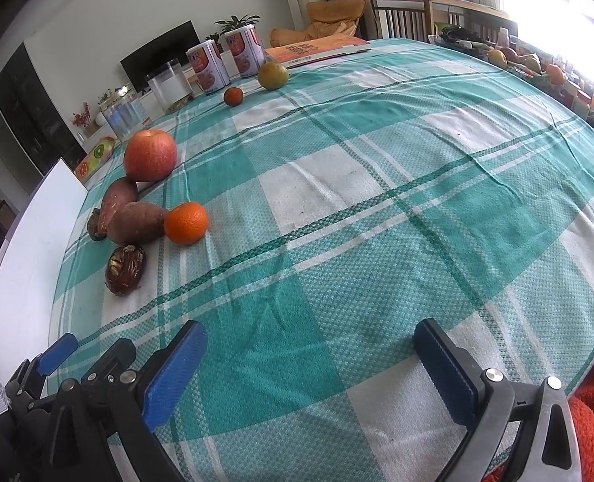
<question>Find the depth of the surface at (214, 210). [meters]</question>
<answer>around 0.195 m</answer>
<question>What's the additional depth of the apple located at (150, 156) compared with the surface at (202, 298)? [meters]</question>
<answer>around 0.080 m</answer>
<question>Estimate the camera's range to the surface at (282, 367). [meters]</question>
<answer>around 0.111 m</answer>
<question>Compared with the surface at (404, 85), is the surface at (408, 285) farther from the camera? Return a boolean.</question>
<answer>false</answer>
